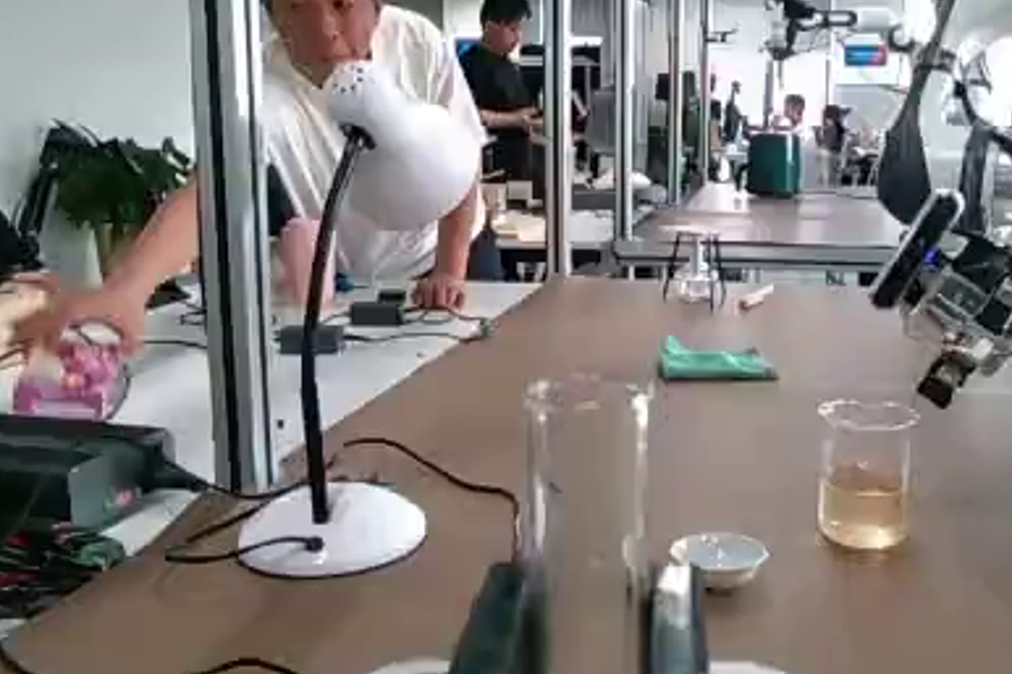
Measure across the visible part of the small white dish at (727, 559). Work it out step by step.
Real span ≈ 5.9 cm
Edges: (677, 562), (764, 562)
Span in pixels = 764 - 677 = 87 px
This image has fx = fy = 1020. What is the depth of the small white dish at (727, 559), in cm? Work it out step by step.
Distance = focal length × real span / span in pixels = 1020 × 5.9 / 87 = 69.2 cm
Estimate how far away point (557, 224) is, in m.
2.09
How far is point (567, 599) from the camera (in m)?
0.14
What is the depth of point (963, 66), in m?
0.84
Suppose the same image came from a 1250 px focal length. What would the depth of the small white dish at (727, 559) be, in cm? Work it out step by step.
Distance = focal length × real span / span in pixels = 1250 × 5.9 / 87 = 84.8 cm
